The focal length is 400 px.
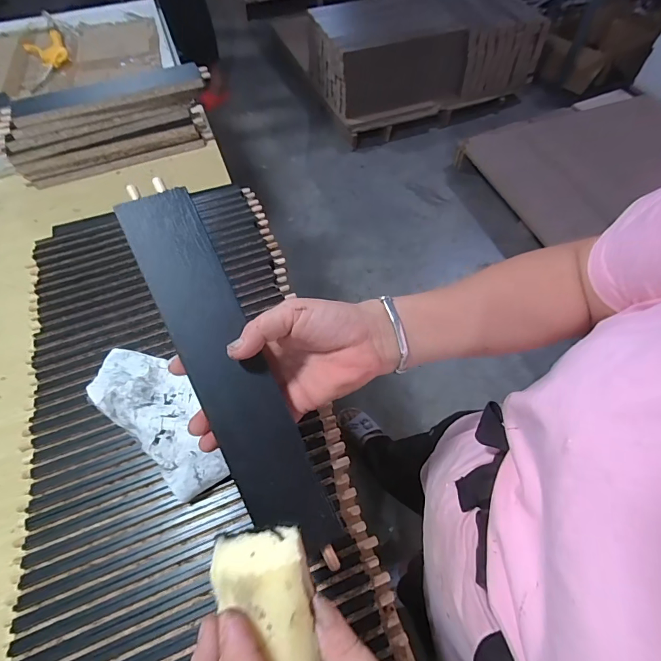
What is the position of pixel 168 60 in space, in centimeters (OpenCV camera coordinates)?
(-36.9, -61.5, 92.6)

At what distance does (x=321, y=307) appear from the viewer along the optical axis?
11.45 inches

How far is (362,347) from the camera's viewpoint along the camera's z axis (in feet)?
0.97

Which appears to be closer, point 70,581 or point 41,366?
point 70,581

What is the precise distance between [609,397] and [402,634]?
271 mm

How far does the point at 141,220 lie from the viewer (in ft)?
0.99

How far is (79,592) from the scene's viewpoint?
342 millimetres

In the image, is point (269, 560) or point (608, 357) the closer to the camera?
point (269, 560)

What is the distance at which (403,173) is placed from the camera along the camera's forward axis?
2027 mm

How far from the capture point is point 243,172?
192.1 centimetres

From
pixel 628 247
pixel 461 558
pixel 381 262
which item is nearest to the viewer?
pixel 628 247

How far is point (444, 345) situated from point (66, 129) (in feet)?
2.24

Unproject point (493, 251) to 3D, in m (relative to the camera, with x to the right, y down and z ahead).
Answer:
(0.738, -0.357, 1.797)

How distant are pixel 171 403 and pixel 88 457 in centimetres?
10.5

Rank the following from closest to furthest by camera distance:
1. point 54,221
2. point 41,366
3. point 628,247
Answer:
1. point 628,247
2. point 41,366
3. point 54,221

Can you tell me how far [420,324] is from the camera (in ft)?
1.03

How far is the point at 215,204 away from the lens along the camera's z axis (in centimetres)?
57.8

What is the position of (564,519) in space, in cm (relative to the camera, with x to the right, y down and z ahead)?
(13.1, 10.6, 21.9)

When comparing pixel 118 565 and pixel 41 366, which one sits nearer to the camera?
pixel 118 565

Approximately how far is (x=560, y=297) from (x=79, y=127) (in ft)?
2.40

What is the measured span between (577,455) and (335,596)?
0.23m

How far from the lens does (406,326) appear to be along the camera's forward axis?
31.2cm

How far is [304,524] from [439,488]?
0.582 ft
